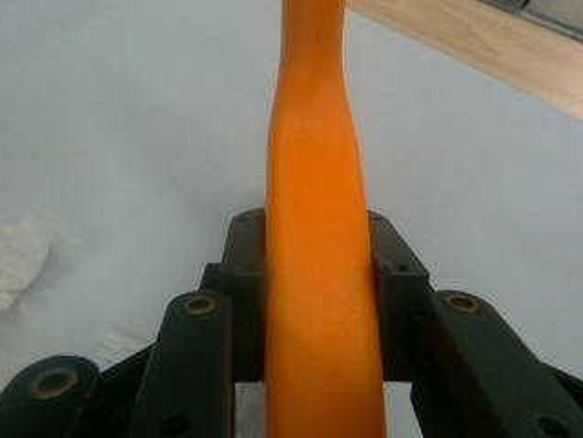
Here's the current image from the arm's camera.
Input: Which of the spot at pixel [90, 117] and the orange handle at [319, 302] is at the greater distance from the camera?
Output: The spot at pixel [90, 117]
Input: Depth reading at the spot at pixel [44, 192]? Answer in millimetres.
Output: 173 millimetres
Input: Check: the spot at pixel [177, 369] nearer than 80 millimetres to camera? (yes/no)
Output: Yes
